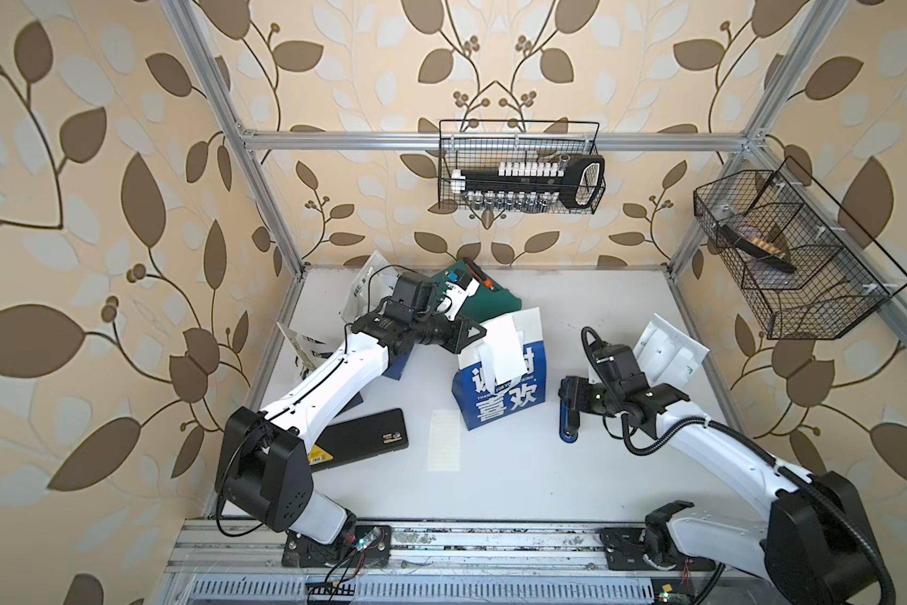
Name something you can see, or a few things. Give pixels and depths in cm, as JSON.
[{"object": "white receipt", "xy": [441, 451], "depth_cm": 88.1}, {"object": "black socket tool set", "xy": [571, 182], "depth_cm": 85.3}, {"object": "dark object in right basket", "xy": [745, 246], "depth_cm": 75.9}]
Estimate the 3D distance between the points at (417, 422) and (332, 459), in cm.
19.6
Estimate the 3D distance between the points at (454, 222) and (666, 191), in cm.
57.6
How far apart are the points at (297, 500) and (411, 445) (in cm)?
44.6
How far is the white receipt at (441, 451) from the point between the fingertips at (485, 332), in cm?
29.7
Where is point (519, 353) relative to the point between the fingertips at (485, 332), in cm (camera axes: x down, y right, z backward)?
4.4, 7.2, -2.4
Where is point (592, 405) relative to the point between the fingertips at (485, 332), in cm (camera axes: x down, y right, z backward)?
13.5, 20.1, 4.0
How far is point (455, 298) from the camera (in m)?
0.723
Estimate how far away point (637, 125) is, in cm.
92.0
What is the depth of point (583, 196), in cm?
85.8
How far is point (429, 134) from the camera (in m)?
0.917
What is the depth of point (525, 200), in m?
0.893
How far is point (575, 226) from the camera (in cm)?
114.6
